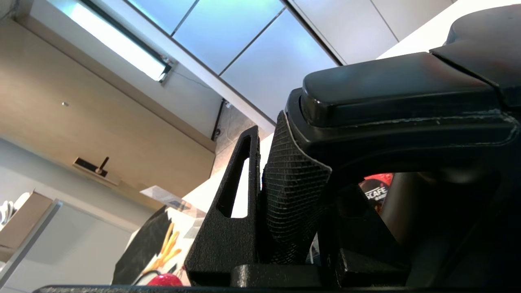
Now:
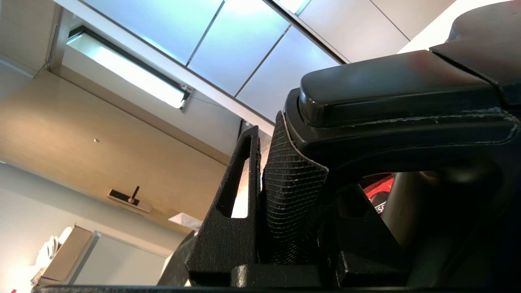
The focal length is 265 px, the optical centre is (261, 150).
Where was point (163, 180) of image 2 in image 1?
[135, 154]
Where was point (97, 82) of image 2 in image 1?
[71, 41]
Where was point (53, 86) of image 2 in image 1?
[17, 38]
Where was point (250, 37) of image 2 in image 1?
[242, 14]
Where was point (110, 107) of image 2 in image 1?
[83, 70]
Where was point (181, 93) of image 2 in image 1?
[162, 66]
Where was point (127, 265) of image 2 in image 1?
[89, 237]
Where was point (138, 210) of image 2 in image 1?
[105, 182]
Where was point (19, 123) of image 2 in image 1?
out of view
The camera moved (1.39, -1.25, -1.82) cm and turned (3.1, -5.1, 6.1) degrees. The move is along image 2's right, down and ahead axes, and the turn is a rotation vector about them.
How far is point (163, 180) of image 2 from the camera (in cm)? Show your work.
In image 1: (135, 154)
Lens distortion: small
Without the rotation = (135, 154) rotated by (-3.1, 5.1, -6.1) degrees = (164, 180)
Shift in x = 164 - 163 = 1 px, too small to triangulate
Depth by eye ≈ 262.1 cm
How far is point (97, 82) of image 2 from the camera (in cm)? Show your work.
In image 1: (71, 41)
Lens distortion: small
Without the rotation = (71, 41) rotated by (-3.1, 5.1, -6.1) degrees = (99, 81)
Shift in x = 99 - 97 = 2 px, too small to triangulate
Depth by eye ≈ 295.5 cm
